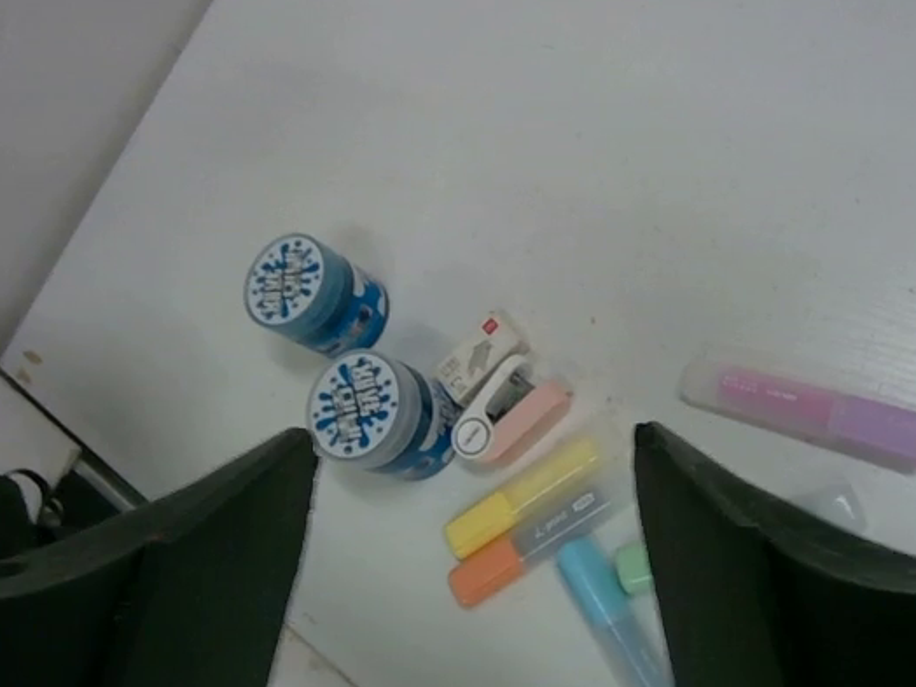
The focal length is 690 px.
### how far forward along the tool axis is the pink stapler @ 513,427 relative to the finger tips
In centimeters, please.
Estimated 13.0cm.

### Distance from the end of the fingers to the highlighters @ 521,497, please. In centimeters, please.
About 23.4cm straight-line.

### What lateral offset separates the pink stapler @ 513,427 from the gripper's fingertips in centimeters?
Looks like 1.4cm to the right.

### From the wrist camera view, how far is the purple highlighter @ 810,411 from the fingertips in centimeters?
I estimate 24.8cm.

